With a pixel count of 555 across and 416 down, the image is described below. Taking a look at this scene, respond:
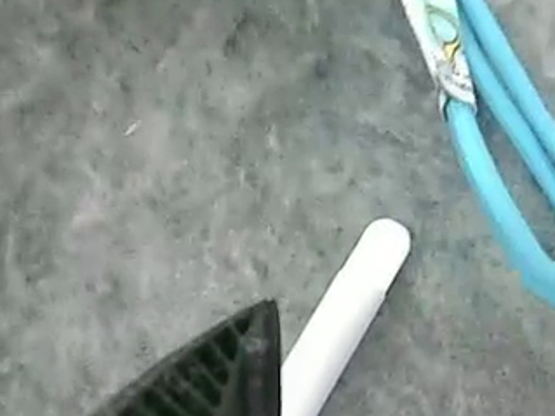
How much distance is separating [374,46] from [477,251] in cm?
5.6

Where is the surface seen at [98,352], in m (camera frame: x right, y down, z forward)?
(-0.038, 0.031, 0.173)

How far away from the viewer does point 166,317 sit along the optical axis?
0.576 feet

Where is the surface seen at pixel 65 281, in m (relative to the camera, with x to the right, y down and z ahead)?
(-0.045, 0.016, 0.174)

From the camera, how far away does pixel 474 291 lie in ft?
0.609

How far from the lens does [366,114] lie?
0.618 ft

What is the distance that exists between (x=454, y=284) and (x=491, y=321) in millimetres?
13

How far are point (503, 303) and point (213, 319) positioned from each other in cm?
7.0

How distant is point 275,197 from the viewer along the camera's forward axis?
0.599ft

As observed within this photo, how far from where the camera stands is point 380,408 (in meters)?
0.178

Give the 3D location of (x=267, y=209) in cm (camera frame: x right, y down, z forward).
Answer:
(-0.2, 0.0, 18.2)

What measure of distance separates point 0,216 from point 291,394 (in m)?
0.073

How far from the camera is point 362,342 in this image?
0.180 metres

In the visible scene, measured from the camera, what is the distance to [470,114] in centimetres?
18.1

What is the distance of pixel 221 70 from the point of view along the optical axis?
0.185 meters

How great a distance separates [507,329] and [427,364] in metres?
0.022

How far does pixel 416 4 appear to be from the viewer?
0.612ft

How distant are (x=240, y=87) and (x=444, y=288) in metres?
0.068
